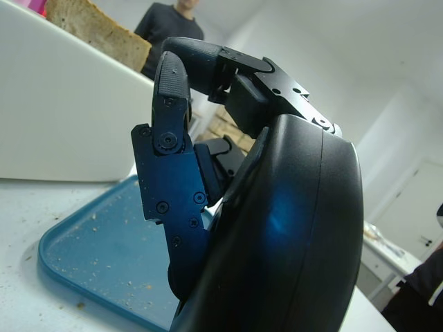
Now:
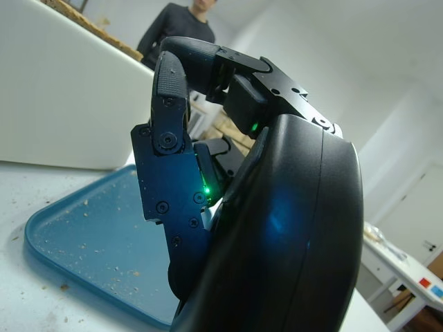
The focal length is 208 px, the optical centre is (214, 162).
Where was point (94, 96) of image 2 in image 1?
[99, 110]
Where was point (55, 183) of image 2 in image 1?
[62, 198]
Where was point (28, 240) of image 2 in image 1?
[42, 259]
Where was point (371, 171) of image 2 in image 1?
[365, 170]
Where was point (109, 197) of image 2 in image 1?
[116, 210]
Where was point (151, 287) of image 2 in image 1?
[164, 300]
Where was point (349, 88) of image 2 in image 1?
[341, 89]
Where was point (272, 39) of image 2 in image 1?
[264, 42]
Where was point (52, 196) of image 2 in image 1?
[61, 212]
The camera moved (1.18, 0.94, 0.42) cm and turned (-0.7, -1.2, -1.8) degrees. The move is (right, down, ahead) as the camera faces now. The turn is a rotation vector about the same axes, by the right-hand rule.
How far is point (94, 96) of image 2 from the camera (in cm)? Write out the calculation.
In image 1: (99, 110)
Lens distortion: small
With the camera's turn undone = (99, 110) rotated by (0.7, 1.2, 1.8) degrees = (106, 104)
Disparity in x = 106 - 94 = 12 px
Pixels from centre = 106 - 214 = -108 px
Depth = (focal length · move right - pixels from centre · move ahead) / disparity = (208 · 1.18 - (-108) · 0.42) / 12 = (245.44 - (-45.36)) / 12 = 290.8 / 12 = 24.2 cm
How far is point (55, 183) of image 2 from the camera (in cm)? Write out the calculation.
In image 1: (62, 198)
Lens distortion: small
With the camera's turn undone = (62, 198) rotated by (0.7, 1.2, 1.8) degrees = (68, 190)
Disparity in x = 68 - 55 = 13 px
Pixels from centre = 68 - 214 = -146 px
Depth = (focal length · move right - pixels from centre · move ahead) / disparity = (208 · 1.18 - (-146) · 0.42) / 13 = (245.44 - (-61.32)) / 13 = 306.76 / 13 = 23.6 cm
